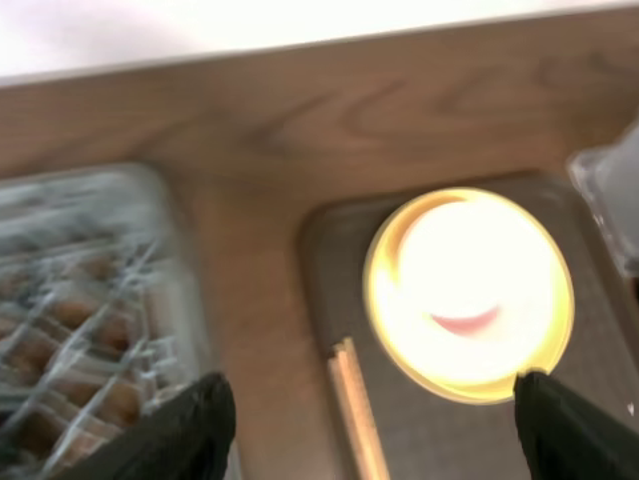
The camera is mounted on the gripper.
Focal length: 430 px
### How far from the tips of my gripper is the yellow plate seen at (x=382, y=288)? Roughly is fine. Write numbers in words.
twenty-seven centimetres

